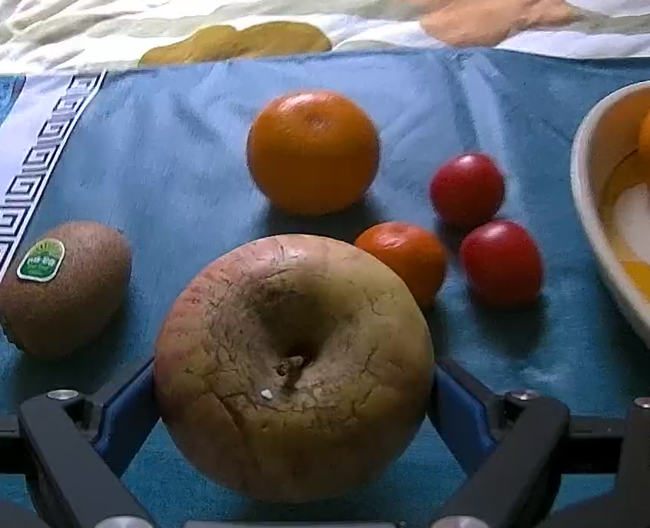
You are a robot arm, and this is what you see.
The depth of the surface at (337,201) is 0.24 m.
In this image, the depth of the surface at (598,300) is roughly 0.21 m.
The surface at (576,254) appears at a camera distance of 0.23 m.
